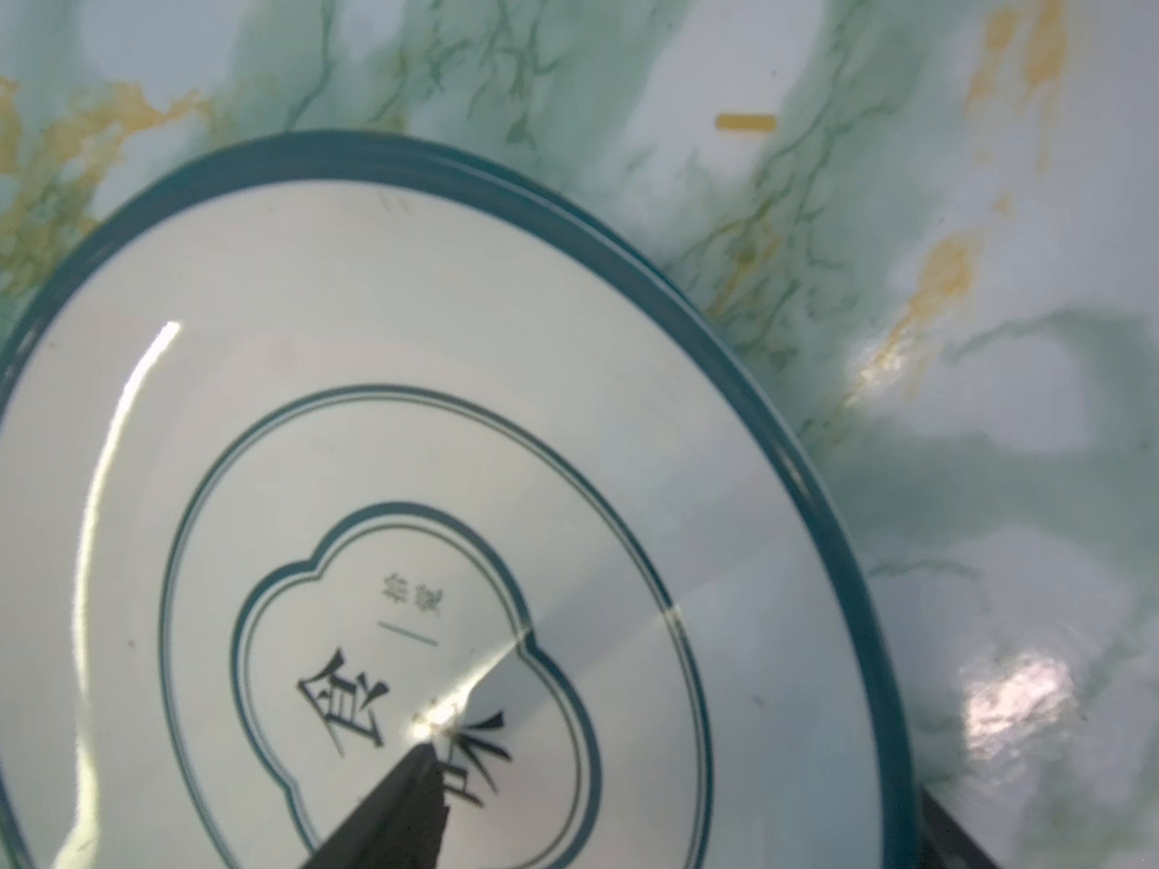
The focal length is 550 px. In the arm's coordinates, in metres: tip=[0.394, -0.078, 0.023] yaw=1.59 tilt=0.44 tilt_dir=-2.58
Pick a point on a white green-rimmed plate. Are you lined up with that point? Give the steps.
White green-rimmed plate: pixel (387, 486)
Spot straight below the gripper: (639, 770)
Offset right in the picture: about -0.044 m
Offset up in the picture: about 0.045 m
Picture right, in the arm's axes = (cos(yaw), sin(yaw)) = (cos(1.59), sin(1.59)) = (-0.019, 1.000)
Picture up, in the arm's axes = (-sin(yaw), cos(yaw)) = (-1.000, -0.019)
Move = offset right * picture right + offset up * picture up = -0.044 * (-0.019, 1.000) + 0.045 * (-1.000, -0.019) = (-0.044, -0.045) m
Goal = tip + move = (0.394, -0.078) + (-0.044, -0.045) = (0.350, -0.123) m
Length of the move = sqrt((-0.044)^2 + (-0.045)^2) = 0.063 m
Lined up (within 0.02 m)? 0.063 >= 0.02, so no
